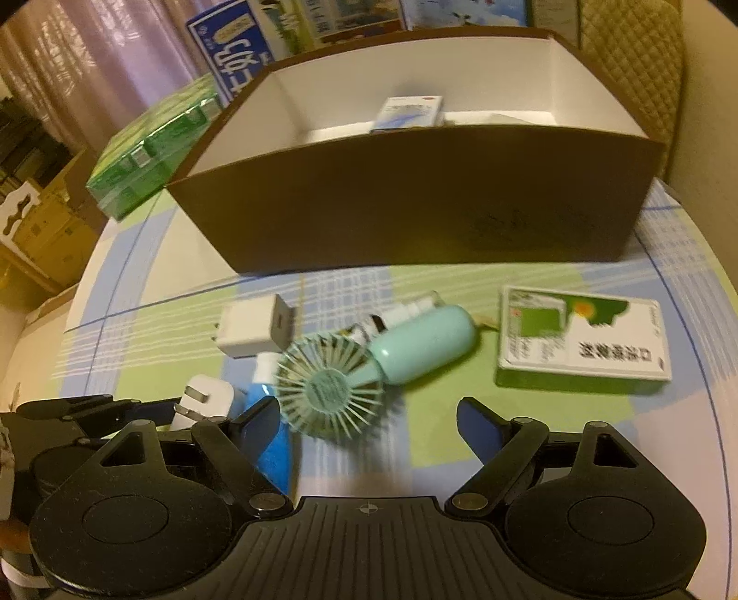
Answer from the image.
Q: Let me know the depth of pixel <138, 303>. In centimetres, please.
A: Approximately 34.2 centimetres.
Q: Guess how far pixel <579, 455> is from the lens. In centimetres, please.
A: Approximately 6.6 centimetres.
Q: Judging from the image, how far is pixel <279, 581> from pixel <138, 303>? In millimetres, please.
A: Approximately 402 millimetres.
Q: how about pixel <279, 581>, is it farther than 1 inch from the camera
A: Yes.
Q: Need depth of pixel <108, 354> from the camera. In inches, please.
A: Approximately 12.5 inches.
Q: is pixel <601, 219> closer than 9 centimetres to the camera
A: No.
